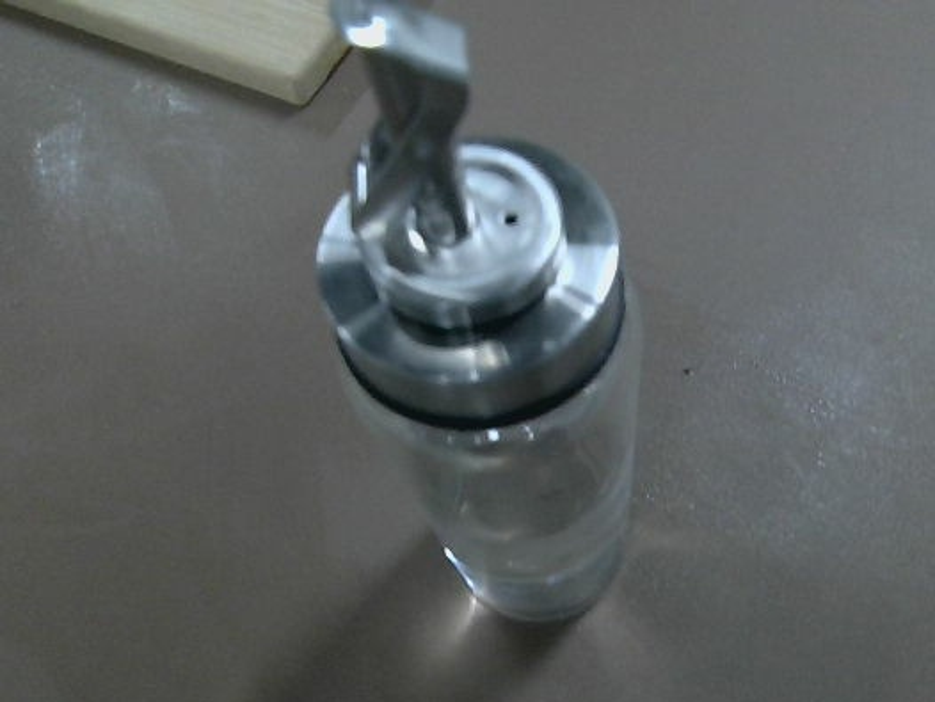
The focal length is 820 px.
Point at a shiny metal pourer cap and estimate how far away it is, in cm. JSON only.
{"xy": [468, 256], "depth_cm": 12.8}
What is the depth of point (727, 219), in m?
0.337
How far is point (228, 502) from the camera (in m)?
0.292
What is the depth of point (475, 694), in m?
0.264
